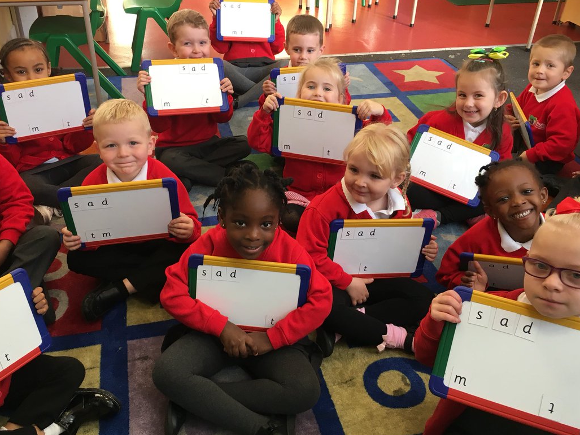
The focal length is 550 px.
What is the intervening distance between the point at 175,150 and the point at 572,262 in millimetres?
2143

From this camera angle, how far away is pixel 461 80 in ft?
8.73

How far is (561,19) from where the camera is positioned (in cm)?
562

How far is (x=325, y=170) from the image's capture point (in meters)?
2.67

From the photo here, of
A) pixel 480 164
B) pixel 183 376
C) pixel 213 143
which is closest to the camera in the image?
pixel 183 376

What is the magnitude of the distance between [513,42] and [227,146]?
3.45 m

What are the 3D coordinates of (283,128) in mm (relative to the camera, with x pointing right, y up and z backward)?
(-29, 416, -2588)

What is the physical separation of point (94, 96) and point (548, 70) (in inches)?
115

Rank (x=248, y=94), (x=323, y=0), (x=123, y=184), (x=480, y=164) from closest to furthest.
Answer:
(x=123, y=184)
(x=480, y=164)
(x=248, y=94)
(x=323, y=0)

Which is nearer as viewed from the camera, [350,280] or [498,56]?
[350,280]

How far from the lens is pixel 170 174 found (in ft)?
7.14

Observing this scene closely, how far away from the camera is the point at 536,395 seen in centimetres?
137

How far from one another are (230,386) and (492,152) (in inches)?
62.2

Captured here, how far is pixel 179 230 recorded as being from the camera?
2062mm

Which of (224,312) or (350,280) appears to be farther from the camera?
(350,280)

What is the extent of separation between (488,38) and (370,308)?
412 cm

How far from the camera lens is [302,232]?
1973mm

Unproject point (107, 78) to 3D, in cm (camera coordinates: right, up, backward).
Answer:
(-138, 105, -415)

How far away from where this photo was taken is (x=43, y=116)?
2529 millimetres

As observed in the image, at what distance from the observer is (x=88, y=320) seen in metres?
2.07

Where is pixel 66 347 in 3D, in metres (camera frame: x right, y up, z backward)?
(-0.80, -0.46, -1.97)

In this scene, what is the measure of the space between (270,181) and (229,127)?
2.04m

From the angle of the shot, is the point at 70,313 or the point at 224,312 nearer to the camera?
the point at 224,312
